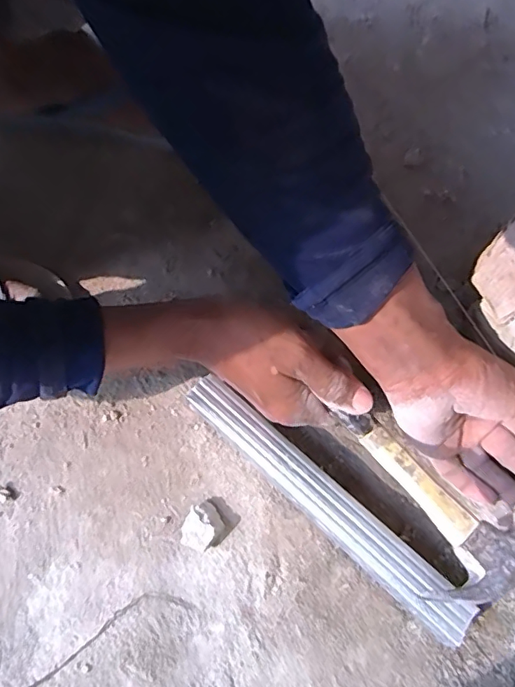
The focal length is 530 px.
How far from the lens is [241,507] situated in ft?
1.37

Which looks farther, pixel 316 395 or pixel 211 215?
pixel 211 215

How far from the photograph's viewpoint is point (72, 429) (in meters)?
0.44

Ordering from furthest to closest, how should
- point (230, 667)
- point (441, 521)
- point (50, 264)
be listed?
1. point (50, 264)
2. point (230, 667)
3. point (441, 521)

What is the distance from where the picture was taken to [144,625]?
0.39m

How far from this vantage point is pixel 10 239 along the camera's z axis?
1.571 ft

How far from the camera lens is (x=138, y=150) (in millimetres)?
531

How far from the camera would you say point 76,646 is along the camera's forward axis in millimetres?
387

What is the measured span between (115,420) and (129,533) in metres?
0.09

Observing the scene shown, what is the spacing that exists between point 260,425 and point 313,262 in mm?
152

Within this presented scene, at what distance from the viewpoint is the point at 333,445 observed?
17.00 inches

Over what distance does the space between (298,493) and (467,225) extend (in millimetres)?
284

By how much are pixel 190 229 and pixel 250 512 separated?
0.879ft

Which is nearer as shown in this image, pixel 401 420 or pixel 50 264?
pixel 401 420

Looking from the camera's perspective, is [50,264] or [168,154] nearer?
[50,264]

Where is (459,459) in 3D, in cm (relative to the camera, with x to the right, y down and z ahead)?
(15.7, 9.1, 41.1)

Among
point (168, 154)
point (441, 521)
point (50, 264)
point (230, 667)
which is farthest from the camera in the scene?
point (168, 154)

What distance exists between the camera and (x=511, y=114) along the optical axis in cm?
52.8

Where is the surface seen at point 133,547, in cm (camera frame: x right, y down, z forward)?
(-9.5, 15.7, 40.7)

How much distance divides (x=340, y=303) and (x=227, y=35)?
0.15 m

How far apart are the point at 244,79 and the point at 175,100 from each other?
0.04 m

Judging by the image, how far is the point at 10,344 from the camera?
329mm

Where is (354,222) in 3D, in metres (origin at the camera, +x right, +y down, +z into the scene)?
(0.052, -0.065, 0.286)
